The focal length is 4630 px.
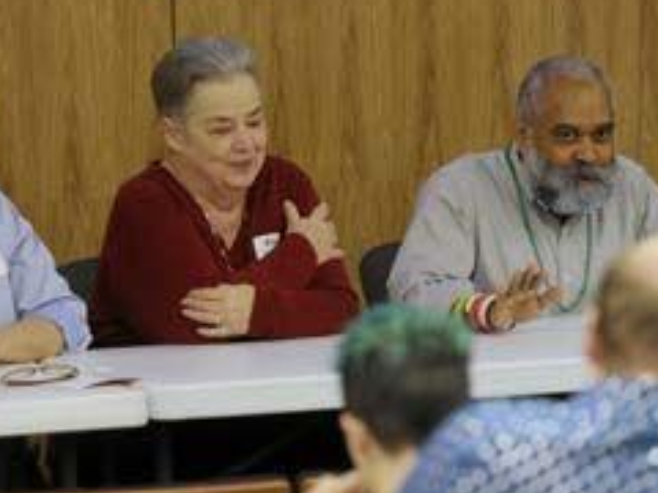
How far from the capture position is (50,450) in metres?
8.94

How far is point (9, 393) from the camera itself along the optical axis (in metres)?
8.38

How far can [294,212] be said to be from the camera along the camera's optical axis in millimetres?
9588

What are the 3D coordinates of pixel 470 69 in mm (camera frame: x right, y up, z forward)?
(361, 452, 11832)

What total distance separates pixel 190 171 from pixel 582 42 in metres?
2.58

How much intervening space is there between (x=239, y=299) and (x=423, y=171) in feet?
8.39

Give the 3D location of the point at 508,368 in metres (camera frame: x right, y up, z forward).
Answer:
(0.33, -0.23, 8.60)

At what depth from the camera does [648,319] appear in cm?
538

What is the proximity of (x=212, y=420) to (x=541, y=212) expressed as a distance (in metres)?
1.03

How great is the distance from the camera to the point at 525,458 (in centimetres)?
513

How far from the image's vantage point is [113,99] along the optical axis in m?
11.6

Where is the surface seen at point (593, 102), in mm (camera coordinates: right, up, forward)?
(555, 302, 9719)

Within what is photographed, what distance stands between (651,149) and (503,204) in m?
2.16

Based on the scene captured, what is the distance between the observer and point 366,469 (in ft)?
18.4

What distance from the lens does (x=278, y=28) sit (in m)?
11.7

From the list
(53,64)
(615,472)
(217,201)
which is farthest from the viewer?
(53,64)

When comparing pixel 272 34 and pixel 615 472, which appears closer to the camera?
pixel 615 472

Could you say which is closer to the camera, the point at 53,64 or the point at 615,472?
the point at 615,472

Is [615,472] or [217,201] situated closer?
[615,472]

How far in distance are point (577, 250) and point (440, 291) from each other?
1.39ft

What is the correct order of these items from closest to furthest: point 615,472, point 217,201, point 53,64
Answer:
point 615,472 → point 217,201 → point 53,64

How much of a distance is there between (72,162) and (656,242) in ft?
20.4

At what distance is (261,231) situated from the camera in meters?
9.56
